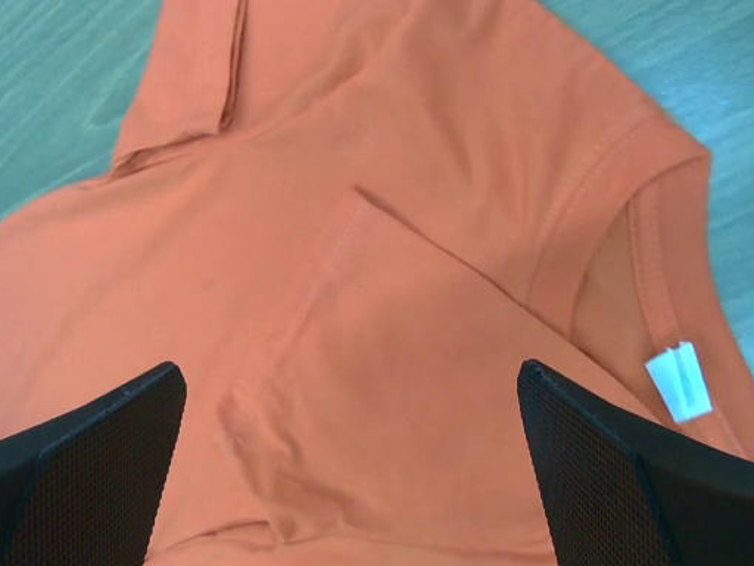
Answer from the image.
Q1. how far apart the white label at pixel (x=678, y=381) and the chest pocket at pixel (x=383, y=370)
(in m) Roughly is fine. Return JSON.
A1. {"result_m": 0.13}

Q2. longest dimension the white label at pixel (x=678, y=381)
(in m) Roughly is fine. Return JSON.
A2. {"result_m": 0.03}

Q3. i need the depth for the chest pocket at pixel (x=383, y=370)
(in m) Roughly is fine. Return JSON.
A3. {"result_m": 0.28}

